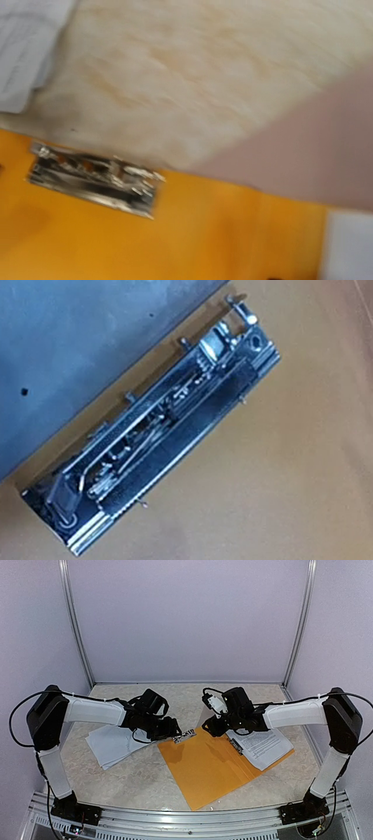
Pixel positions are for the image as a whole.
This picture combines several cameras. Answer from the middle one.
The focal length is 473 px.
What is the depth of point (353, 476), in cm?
20.4
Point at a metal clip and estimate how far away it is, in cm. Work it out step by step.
Location: (157, 430)
Opposite edges: (128, 395), (184, 454)
Apparent span = sqrt((184 - 128)^2 + (454 - 395)^2) = 81 px
Actual span ≈ 2.6 cm
Depth = focal length * actual span / apparent span = 473 * 2.6 / 81 = 15.2 cm
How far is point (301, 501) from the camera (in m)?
0.19
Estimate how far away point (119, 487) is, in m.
0.14
